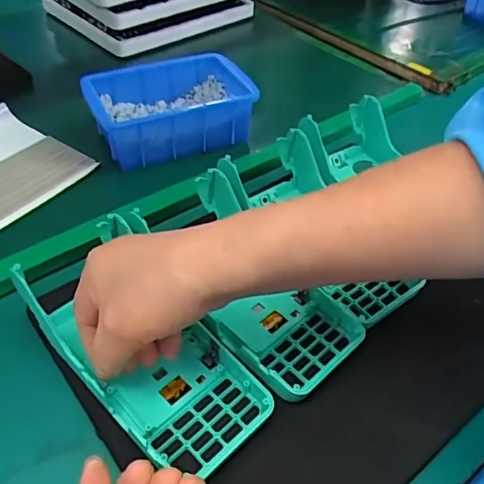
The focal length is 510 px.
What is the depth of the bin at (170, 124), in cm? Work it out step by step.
Edges: (96, 124), (259, 91)
Physical span ≈ 16.1 cm
Span in pixels = √((259 − 96)² + (124 − 91)²) = 166 px
Distance = focal length × physical span / span in pixels = 510 × 16.1 / 166 = 49.5 cm
